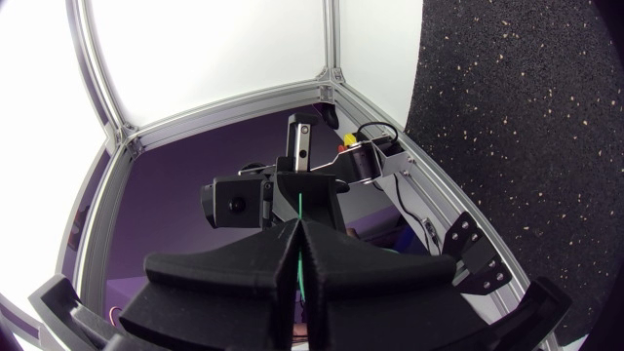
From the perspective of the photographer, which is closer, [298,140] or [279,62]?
[298,140]

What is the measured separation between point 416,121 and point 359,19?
0.32 meters

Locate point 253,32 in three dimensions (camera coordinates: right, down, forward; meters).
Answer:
(-0.147, -0.389, 0.560)

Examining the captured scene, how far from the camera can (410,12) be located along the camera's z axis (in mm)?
311

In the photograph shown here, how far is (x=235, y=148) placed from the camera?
1.90m

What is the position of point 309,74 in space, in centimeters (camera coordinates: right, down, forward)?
(2.2, -30.3, 70.3)

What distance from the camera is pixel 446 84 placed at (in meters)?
0.30

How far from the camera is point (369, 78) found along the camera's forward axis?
547mm

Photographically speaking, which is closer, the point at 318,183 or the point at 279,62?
the point at 318,183

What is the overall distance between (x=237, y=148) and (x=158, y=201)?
83.7 centimetres

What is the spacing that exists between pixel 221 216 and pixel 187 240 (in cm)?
147.2

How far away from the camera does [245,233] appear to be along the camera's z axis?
1.45m

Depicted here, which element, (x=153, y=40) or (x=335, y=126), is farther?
(x=335, y=126)

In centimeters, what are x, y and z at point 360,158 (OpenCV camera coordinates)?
(10.6, -1.1, 40.1)

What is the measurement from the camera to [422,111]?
38.1 cm

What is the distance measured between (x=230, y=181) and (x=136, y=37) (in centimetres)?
61.5

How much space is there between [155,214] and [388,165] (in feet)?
5.65

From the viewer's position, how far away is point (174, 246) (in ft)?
4.33

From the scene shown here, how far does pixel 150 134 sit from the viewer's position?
599 millimetres

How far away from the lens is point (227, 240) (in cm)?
140.8

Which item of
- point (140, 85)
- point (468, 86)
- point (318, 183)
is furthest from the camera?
point (140, 85)

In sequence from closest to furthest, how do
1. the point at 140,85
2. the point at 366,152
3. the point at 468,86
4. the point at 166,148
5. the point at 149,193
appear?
the point at 468,86 → the point at 366,152 → the point at 140,85 → the point at 149,193 → the point at 166,148

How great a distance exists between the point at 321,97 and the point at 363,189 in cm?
103.1
